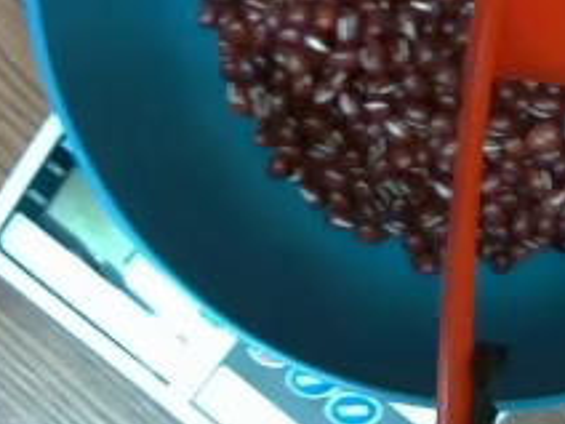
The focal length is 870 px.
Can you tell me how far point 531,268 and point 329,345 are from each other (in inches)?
2.50

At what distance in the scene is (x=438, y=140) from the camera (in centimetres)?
20.3

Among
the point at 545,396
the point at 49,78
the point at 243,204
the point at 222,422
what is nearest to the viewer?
the point at 545,396

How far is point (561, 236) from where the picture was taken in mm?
204

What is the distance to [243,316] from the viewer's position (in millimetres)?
171

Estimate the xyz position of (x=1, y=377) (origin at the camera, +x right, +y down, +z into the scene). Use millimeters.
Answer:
(-86, 53, 293)

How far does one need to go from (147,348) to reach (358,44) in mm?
115

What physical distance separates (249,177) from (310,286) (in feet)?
0.107

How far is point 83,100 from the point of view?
0.582 ft

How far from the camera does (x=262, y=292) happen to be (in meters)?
0.182

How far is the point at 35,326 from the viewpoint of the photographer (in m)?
0.290

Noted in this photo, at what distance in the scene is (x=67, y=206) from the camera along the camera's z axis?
0.266 m

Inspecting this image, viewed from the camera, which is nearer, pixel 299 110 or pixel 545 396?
pixel 545 396

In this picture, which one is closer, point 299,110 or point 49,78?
point 49,78

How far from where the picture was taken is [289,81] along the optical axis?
210 mm

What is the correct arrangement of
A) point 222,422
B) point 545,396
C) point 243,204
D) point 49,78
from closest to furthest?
1. point 545,396
2. point 49,78
3. point 243,204
4. point 222,422

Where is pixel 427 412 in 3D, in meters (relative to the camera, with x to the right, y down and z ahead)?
(0.041, 0.057, 0.241)

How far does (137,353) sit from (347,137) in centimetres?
10.0

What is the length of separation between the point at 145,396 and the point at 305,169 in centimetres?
10.8

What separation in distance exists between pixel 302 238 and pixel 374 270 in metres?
0.019

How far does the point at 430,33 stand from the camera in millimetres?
201

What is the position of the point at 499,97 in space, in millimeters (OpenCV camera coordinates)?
(50, -27, 197)
